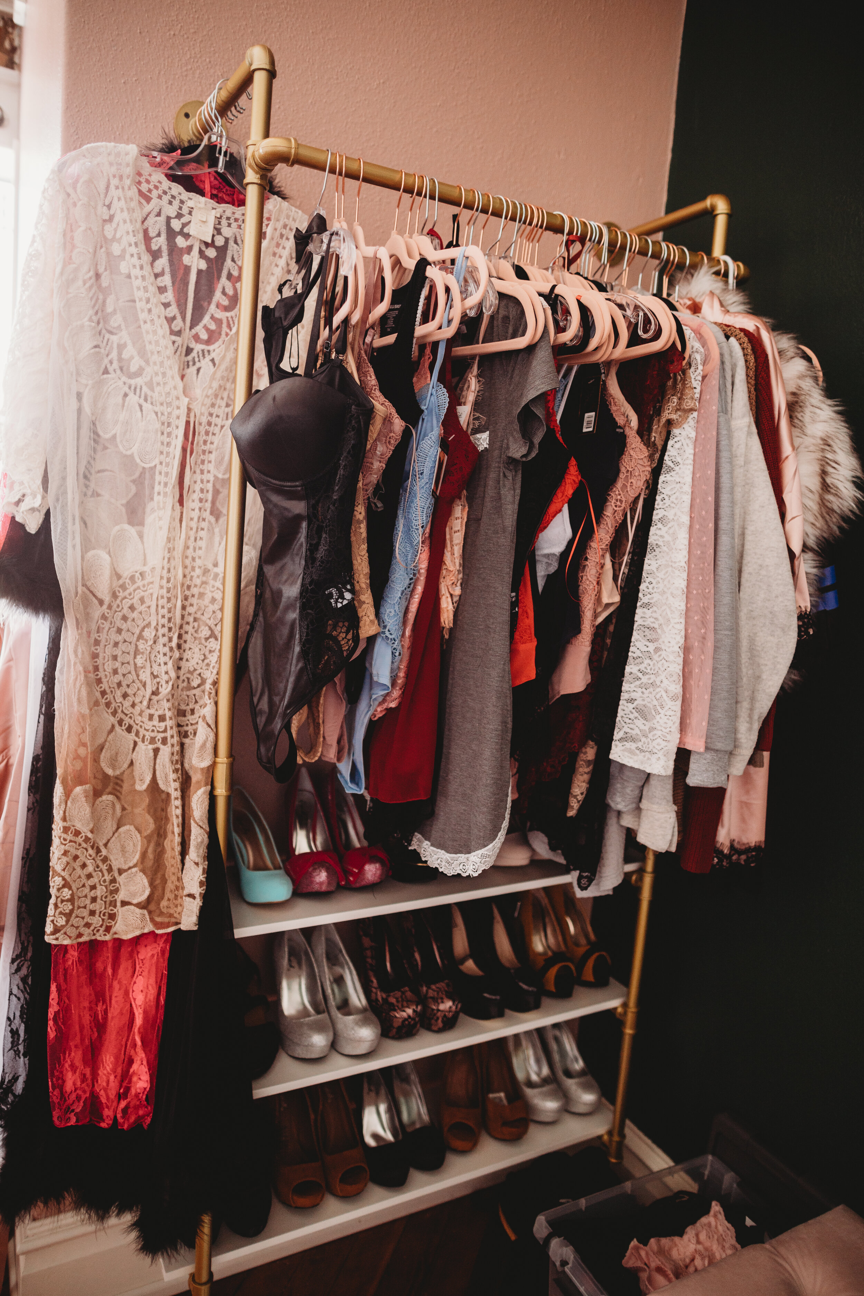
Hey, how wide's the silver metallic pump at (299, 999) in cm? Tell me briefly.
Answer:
8cm
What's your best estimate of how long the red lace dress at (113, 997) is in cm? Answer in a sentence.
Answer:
I'd guess 126cm.
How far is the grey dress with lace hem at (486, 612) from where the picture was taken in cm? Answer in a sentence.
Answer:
I'd say 121cm.
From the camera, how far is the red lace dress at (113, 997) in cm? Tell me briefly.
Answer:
Maybe 123cm.
